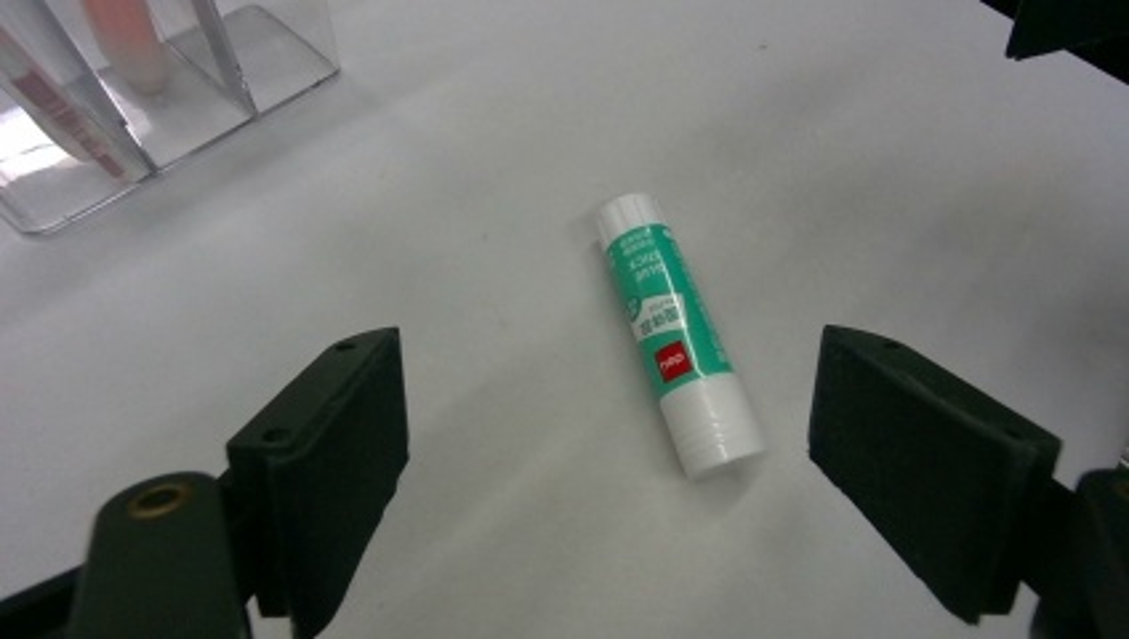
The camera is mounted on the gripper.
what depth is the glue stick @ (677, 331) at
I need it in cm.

18.0 cm

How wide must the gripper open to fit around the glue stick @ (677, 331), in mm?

24 mm

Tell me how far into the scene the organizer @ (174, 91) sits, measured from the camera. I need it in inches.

7.5 in

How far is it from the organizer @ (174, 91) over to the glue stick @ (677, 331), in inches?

7.2 in

